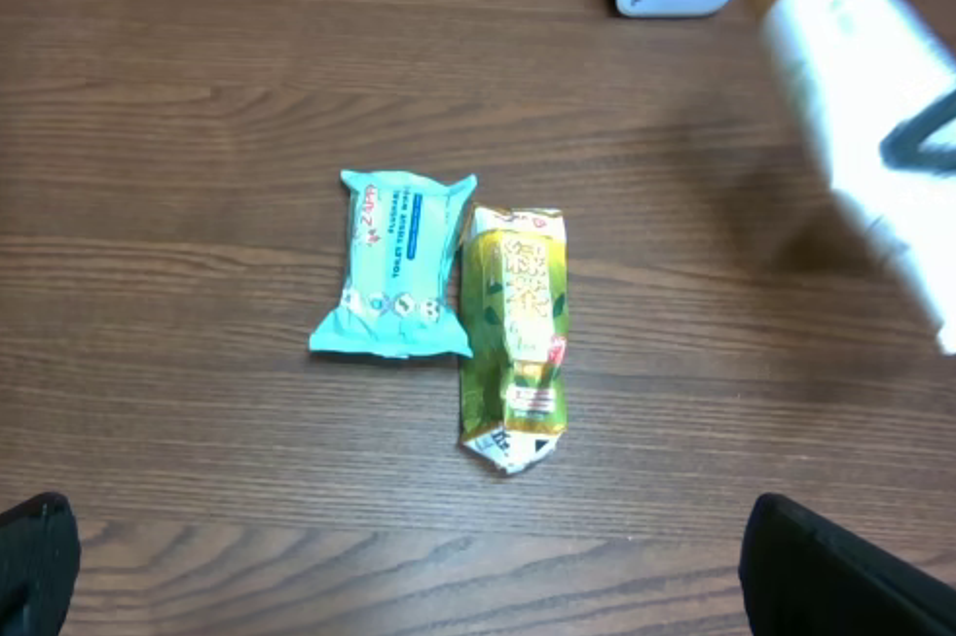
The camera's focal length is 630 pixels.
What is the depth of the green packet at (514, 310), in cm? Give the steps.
Real size ≈ 14.0 cm
Opposite edges: (514, 211), (514, 471)
Apparent size = 471 − 211 = 260 px
Distance from the camera = focal length × real size / apparent size = 630 × 14.0 / 260 = 33.9 cm
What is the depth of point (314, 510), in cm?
32.6
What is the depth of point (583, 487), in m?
0.335
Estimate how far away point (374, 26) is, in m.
0.463
